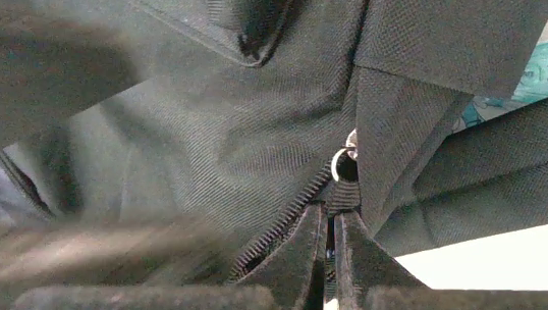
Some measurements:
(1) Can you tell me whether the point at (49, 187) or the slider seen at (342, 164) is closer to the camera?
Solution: The slider seen at (342, 164)
